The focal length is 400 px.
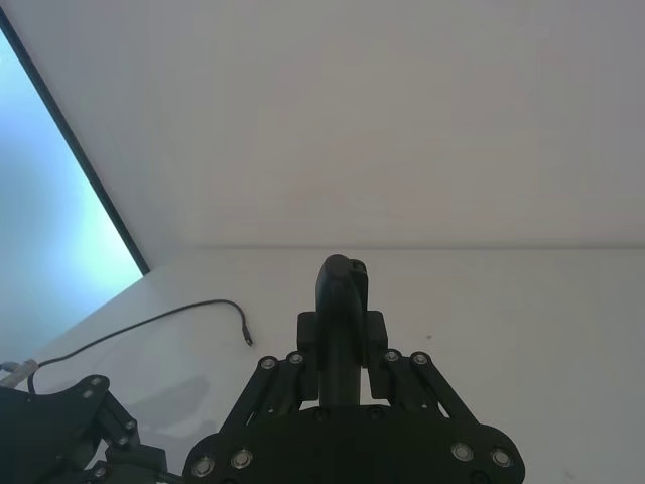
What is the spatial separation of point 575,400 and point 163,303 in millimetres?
568

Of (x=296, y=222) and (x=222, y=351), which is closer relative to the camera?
(x=222, y=351)

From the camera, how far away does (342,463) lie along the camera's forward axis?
0.316ft

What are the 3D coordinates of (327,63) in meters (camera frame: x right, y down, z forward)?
(0.004, -0.247, 0.543)

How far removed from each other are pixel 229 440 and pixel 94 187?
91.4 cm

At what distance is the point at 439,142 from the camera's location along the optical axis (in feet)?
1.789

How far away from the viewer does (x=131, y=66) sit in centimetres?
66.4

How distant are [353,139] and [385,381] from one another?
492mm

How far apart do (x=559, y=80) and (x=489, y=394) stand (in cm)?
35.6

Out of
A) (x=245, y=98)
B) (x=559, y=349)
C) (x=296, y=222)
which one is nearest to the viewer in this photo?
(x=559, y=349)

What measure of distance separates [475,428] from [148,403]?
0.437 meters

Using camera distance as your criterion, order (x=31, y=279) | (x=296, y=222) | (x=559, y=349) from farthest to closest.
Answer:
(x=31, y=279), (x=296, y=222), (x=559, y=349)

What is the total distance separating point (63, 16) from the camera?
655 mm

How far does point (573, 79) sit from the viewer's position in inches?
17.36

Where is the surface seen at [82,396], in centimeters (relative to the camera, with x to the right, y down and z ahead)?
(-13.8, 8.8, 22.4)

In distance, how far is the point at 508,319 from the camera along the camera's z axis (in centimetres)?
44.2

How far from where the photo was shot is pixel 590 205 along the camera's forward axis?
510 mm

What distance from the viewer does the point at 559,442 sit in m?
0.310

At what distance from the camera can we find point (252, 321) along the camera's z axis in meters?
0.555

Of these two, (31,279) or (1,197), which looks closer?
(1,197)

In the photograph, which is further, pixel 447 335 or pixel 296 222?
pixel 296 222

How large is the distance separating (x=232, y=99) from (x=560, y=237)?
534 millimetres

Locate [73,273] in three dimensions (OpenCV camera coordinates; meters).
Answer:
(-0.648, 0.082, 1.012)
